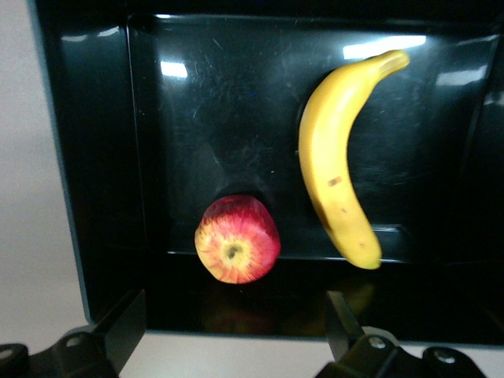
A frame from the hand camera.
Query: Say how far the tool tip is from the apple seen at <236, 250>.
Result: About 77 millimetres straight-line.
